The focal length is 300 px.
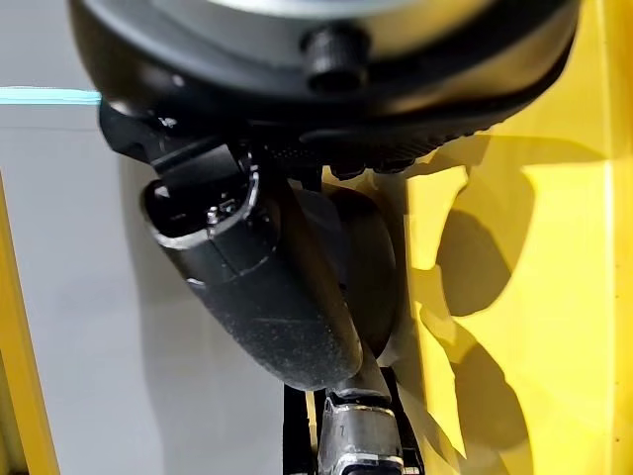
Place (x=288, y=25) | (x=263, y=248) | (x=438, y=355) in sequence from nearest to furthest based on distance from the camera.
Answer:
(x=288, y=25) < (x=263, y=248) < (x=438, y=355)

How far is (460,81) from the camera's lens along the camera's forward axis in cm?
5.2

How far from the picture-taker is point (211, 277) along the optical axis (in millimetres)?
66

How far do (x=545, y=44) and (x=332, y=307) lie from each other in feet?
0.22

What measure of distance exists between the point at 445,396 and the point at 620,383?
7.7 centimetres

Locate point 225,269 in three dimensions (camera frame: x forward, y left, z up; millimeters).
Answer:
(66, 20, -5)

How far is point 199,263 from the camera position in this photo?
0.06 metres

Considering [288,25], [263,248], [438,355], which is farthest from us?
[438,355]

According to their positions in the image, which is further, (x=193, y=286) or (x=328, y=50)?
(x=193, y=286)

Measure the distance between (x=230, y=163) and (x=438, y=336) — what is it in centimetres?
13.8

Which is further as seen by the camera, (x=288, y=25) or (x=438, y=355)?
(x=438, y=355)

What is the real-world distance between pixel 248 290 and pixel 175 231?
0.067 ft

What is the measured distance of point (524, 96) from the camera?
0.194ft

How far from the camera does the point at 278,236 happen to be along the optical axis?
66 millimetres

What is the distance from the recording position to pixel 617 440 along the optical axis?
9.8 centimetres

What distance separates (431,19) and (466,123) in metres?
0.02

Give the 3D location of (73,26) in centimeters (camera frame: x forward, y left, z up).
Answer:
(5.0, 4.2, 3.8)

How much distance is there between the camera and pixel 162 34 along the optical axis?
46 mm

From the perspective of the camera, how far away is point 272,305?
0.07 metres

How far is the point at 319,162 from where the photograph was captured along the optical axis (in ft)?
0.24

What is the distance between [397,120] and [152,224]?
0.06m

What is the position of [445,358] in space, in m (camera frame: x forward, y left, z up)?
(0.152, -0.066, -0.057)
